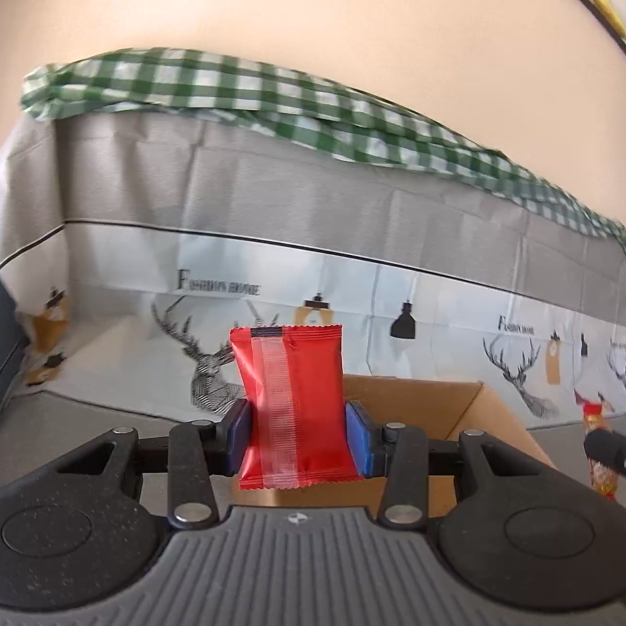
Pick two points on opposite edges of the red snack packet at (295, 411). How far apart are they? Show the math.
Real size ≈ 7.0 cm
Endpoints: (290, 326), (300, 486)
Apparent size = √((300 − 290)² + (486 − 326)²) = 160 px
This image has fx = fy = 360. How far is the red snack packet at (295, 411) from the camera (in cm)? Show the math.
Depth = focal length × real size ÷ apparent size = 360 × 7.0 ÷ 160 = 15.8 cm
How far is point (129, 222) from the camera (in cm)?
43.4
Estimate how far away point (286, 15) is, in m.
0.49
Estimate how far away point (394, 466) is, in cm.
7.8
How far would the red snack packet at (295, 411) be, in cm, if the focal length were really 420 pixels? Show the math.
Depth = focal length × real size ÷ apparent size = 420 × 7.0 ÷ 160 = 18.4 cm
